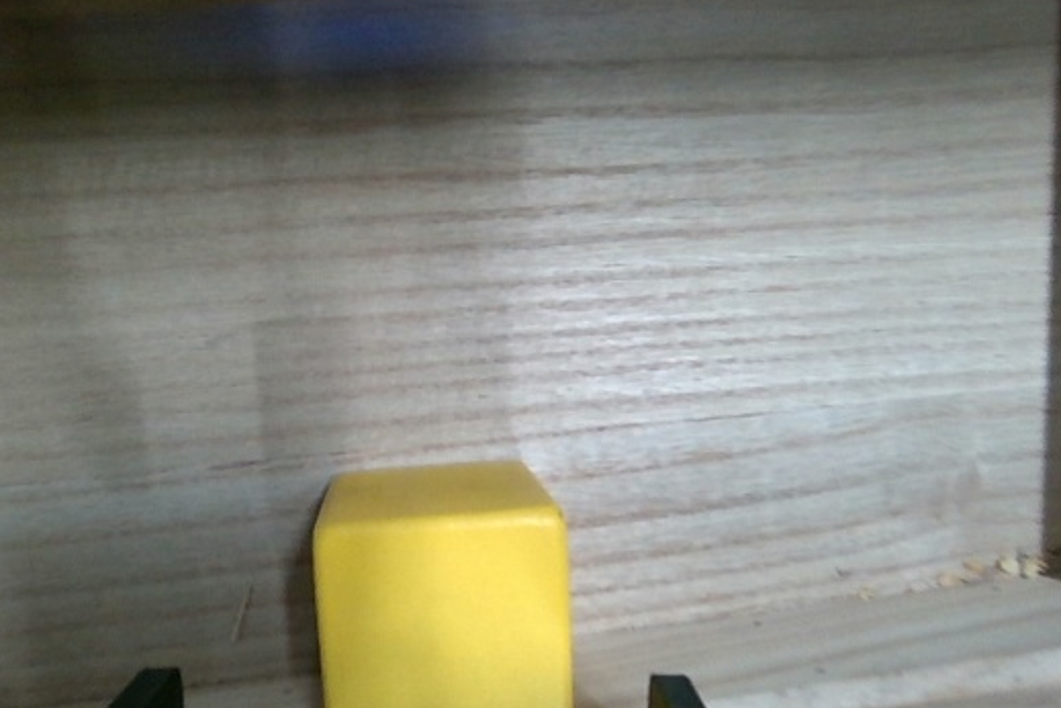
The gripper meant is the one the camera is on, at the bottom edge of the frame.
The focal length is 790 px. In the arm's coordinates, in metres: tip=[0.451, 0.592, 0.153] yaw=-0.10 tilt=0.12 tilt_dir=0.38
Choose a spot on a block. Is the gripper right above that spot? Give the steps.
Block: pixel (442, 604)
Where the gripper would land: (423, 694)
Offset right in the picture ≈ 0.004 m
Offset up in the picture ≈ 0.023 m
Picture right, in the arm's axes = (cos(yaw), sin(yaw)) = (cos(-0.10), sin(-0.10)) = (0.995, -0.100)
Picture up, in the arm's axes = (-sin(yaw), cos(yaw)) = (0.100, 0.995)
Move = offset right * picture right + offset up * picture up = 0.004 * (0.995, -0.100) + 0.023 * (0.100, 0.995) = (0.006, 0.022) m
Target = tip + move = (0.451, 0.592) + (0.006, 0.022) = (0.457, 0.614) m
Length of the move = sqrt(0.006^2 + 0.022^2) = 0.023 m
Lined up (within 0.02 m)? 0.023 >= 0.02, so no
